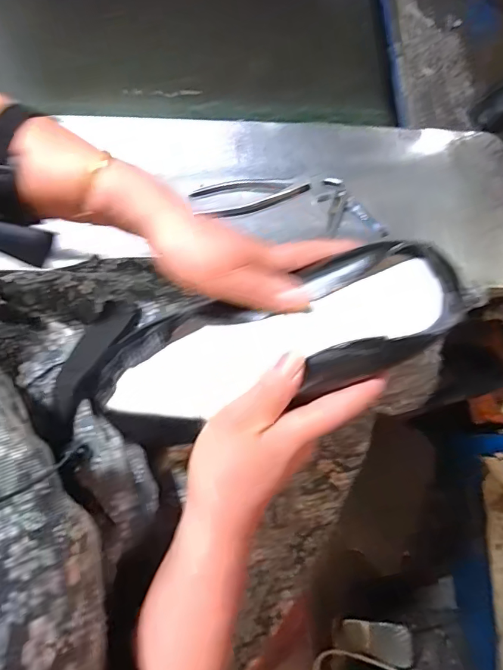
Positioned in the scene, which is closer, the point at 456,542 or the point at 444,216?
the point at 444,216

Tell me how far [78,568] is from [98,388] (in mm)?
130

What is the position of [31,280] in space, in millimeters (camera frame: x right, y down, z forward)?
(-216, -56, 413)

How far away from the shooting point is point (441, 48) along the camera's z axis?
64.0 cm

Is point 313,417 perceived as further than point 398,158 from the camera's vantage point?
No

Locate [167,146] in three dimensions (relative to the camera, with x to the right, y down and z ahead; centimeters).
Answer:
(-11.6, -25.9, 56.2)

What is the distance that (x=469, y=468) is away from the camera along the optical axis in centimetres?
120.3

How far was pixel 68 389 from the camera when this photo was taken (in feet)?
1.123

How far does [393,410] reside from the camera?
0.553 meters

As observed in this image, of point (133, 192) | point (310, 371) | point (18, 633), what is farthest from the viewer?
point (310, 371)

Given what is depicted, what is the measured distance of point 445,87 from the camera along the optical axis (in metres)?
0.624

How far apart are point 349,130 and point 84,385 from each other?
18.57 inches

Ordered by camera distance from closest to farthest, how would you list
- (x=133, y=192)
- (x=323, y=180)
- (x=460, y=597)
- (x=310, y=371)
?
(x=133, y=192) < (x=310, y=371) < (x=323, y=180) < (x=460, y=597)

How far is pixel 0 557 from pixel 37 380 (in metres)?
0.171

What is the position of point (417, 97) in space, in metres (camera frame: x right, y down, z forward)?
(0.236, -0.348, 0.615)

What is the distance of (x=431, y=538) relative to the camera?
1.256 m

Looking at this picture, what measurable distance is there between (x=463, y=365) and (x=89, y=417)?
643 millimetres

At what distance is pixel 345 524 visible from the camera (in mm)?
1161

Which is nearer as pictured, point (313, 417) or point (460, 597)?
point (313, 417)

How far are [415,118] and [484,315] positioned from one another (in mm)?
386

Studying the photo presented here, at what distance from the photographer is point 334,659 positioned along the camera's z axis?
113.4cm

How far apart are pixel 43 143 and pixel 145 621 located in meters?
0.302

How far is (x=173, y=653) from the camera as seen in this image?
0.934ft
